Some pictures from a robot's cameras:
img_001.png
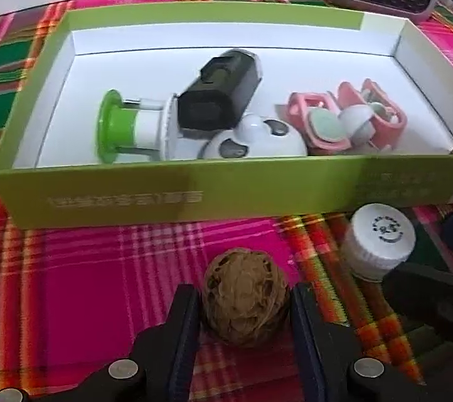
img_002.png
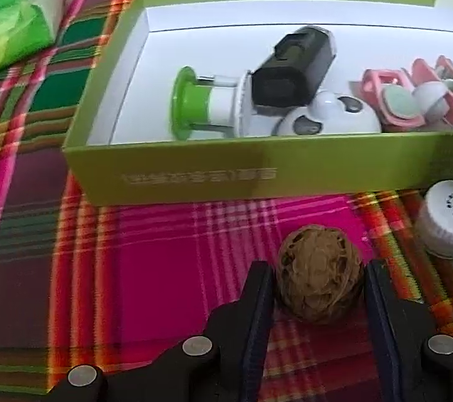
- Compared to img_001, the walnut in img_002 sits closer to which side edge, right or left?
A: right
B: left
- A: right
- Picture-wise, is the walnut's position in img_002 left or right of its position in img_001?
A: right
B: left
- A: right
